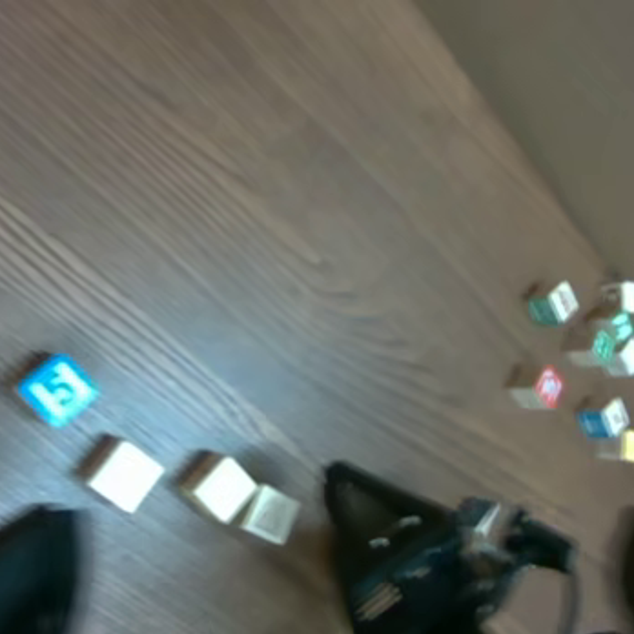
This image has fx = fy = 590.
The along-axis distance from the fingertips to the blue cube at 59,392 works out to 197 millimetres.
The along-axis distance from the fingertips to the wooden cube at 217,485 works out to 207 millimetres.
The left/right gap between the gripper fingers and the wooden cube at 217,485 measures 65 millimetres to the left.
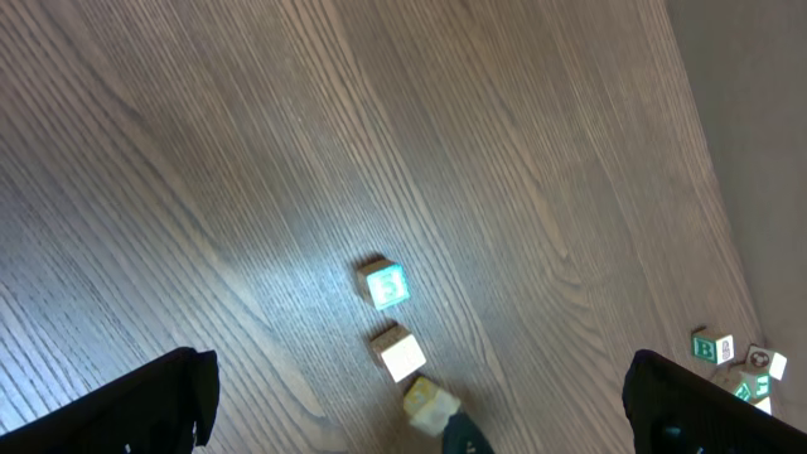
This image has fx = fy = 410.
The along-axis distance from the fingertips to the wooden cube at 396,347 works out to 181 millimetres.
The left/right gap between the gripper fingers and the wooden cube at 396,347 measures 6 millimetres to the left.
